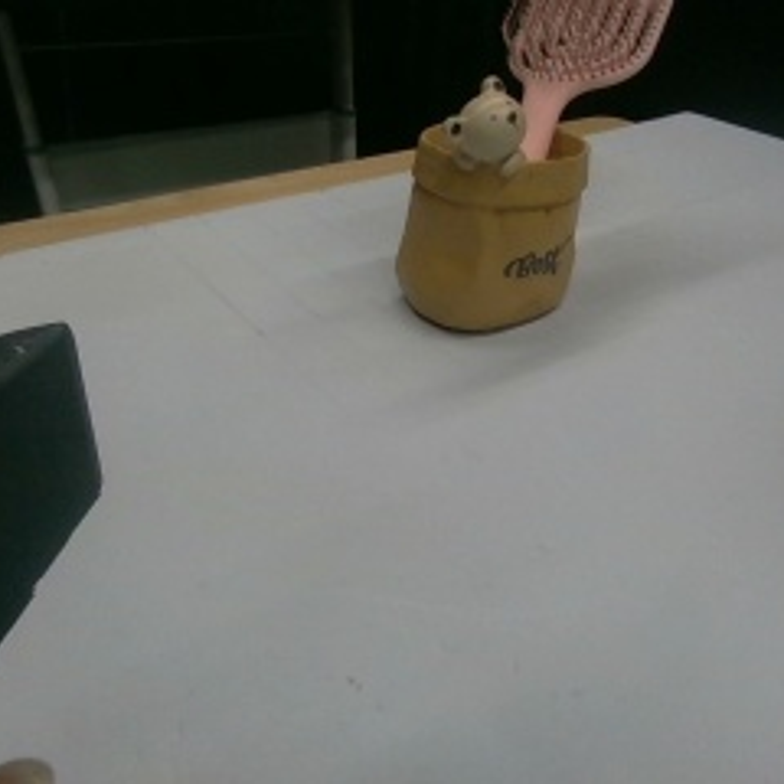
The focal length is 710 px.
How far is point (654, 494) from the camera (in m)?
0.244
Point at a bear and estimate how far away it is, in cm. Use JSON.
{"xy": [488, 125], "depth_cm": 26.9}
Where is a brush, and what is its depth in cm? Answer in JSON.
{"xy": [586, 44], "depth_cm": 33.0}
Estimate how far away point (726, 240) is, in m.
0.431
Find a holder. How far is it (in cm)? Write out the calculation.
Location: (494, 240)
Opposite edges: (410, 213), (572, 239)
Apparent size = sqrt((572 - 410)^2 + (239 - 213)^2) = 164 px
Physical size: about 7.3 cm
Depth = focal length * physical size / apparent size = 710 * 7.3 / 164 = 31.6 cm
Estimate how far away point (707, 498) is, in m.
0.243
